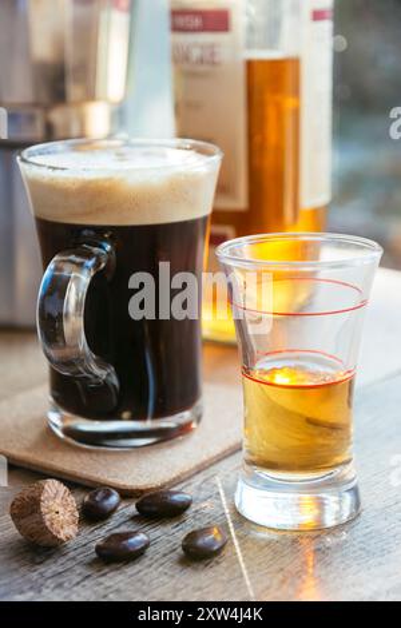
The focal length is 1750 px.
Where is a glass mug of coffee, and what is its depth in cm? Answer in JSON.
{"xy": [120, 283], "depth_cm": 62.9}
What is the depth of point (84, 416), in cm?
64.7
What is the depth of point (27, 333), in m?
0.796
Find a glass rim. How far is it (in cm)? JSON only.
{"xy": [122, 140], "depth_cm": 67.6}
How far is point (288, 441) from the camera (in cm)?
57.5
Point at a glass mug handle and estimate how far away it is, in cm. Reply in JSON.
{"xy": [71, 316], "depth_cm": 59.7}
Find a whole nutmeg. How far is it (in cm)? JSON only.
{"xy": [46, 513], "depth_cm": 56.7}
